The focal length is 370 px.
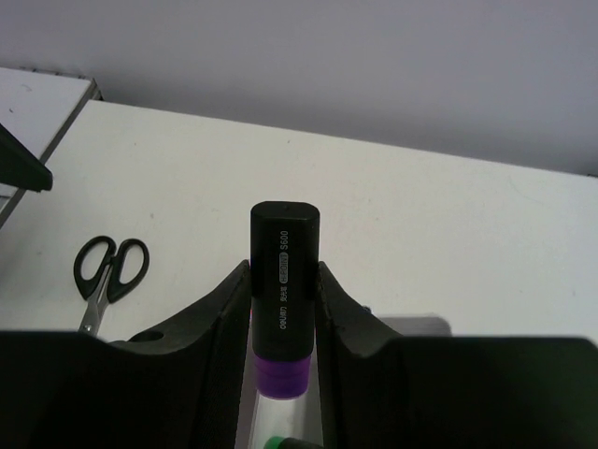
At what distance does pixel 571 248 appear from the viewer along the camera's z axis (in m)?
0.40

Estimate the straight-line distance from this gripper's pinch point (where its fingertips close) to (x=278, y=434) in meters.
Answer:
0.18

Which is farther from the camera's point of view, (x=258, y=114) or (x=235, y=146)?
(x=258, y=114)

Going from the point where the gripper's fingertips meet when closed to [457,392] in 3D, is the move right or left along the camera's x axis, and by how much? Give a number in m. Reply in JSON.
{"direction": "right", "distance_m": 0.020}

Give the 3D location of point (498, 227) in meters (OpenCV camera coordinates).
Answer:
(0.220, -0.002, 0.402)

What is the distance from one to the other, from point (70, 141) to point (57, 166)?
1.48 inches

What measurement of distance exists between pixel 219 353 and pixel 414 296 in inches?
11.77

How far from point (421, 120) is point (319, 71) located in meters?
0.14

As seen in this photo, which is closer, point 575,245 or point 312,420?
point 312,420

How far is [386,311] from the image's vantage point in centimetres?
33.8

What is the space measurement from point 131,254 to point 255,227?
0.860ft

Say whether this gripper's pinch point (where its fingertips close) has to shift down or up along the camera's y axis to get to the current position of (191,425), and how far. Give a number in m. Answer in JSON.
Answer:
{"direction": "down", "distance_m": 0.019}

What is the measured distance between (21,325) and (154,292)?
0.353 ft

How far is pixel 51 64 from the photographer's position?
459 millimetres

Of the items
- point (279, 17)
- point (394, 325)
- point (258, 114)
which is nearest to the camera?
point (394, 325)

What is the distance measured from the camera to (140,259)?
0.34 m

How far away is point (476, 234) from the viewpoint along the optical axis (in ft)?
1.29

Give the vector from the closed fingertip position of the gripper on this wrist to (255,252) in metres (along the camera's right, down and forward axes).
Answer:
(-0.009, -0.009, -0.017)

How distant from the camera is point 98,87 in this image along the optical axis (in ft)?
1.56

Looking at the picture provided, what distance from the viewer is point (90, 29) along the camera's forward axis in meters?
0.41

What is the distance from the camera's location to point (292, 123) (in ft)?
1.60

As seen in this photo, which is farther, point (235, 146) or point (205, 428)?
point (235, 146)

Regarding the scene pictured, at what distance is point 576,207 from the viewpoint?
42.9 cm

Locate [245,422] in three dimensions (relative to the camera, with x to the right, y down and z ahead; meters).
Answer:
(-0.041, 0.145, 0.274)

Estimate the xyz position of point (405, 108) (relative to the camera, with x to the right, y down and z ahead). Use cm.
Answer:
(13.1, -15.0, 45.1)

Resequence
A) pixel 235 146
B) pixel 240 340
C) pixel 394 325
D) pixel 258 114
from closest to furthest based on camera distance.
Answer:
pixel 240 340 < pixel 394 325 < pixel 235 146 < pixel 258 114

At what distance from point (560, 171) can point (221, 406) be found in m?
0.58
